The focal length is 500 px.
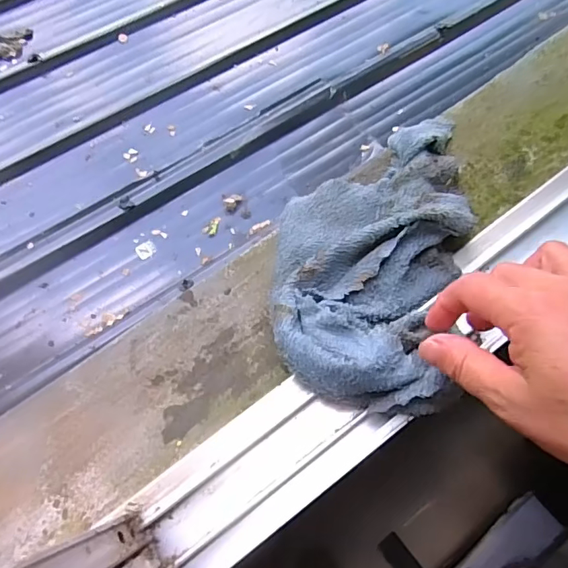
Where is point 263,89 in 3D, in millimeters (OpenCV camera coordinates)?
(-46, -433, 1112)

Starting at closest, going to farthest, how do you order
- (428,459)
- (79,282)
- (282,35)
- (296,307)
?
1. (296,307)
2. (79,282)
3. (428,459)
4. (282,35)

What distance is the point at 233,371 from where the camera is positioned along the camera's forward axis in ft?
1.131

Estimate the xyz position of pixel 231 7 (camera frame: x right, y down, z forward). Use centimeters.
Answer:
(-12.8, -67.1, 121.3)

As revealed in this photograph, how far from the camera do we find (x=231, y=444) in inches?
12.64

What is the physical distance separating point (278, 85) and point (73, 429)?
0.965 meters

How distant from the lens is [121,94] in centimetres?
111.0

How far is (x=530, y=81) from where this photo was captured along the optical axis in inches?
16.70

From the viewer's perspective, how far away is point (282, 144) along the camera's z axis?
3.442 feet

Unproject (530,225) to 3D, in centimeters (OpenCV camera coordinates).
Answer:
(17.6, -4.2, 35.8)

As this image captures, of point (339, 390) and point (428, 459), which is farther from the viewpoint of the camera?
point (428, 459)

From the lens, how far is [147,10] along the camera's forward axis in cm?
119.7

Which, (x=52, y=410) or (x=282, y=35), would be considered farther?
(x=282, y=35)

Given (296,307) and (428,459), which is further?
(428,459)

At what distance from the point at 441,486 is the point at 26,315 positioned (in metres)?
0.879

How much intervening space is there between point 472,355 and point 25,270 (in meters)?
0.875

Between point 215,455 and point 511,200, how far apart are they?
0.285 metres

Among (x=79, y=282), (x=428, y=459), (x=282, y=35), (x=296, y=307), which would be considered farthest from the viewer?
(x=282, y=35)

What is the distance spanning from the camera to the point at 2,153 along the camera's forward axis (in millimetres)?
1040

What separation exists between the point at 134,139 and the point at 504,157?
2.759 ft

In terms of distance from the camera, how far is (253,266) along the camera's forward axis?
37.4cm

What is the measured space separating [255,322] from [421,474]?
85.8 centimetres

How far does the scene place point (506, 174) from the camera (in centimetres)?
39.3
